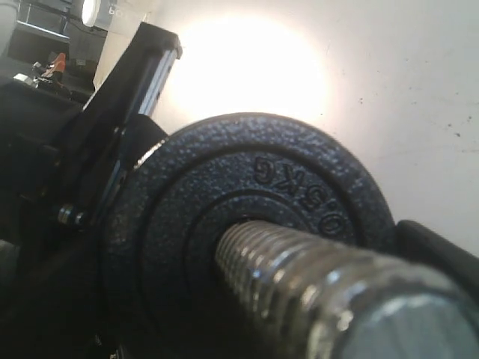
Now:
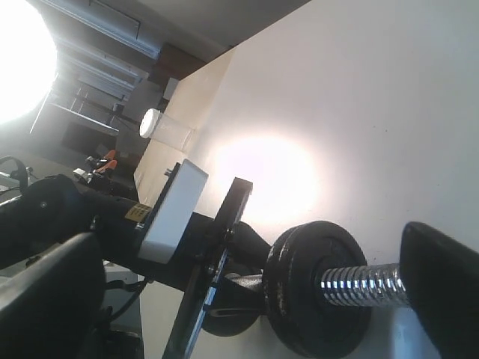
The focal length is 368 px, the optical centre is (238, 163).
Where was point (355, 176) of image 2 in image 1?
out of view
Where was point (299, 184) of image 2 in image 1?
[318, 32]
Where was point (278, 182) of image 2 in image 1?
[281, 40]
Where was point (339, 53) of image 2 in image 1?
out of view
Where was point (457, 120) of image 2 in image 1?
out of view
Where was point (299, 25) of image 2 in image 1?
out of view
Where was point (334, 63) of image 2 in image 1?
out of view
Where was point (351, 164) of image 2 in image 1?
out of view
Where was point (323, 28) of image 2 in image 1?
out of view
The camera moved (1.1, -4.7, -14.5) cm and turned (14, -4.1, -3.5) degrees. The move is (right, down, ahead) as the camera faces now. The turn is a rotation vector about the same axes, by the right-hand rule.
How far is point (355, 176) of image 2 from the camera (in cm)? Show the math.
Match in image 1: out of view, so can't triangulate
Estimated depth ≈ 33.9 cm
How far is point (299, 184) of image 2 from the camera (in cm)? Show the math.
Match in image 1: (318, 32)
Lens distortion: small
Without the rotation = (318, 32) rotated by (-14, 4.1, 3.5) degrees = (346, 131)
Disparity in y = 131 - 184 = -53 px
Pixels from centre = 131 - 163 = -32 px
Depth = (focal length * move down - pixels from centre * move ahead) / disparity = (368 * (-4.7) - (-32) * (-14.5)) / (-53) = (-1729.6 - 464) / (-53) = -2193.6 / (-53) = 41.4 cm
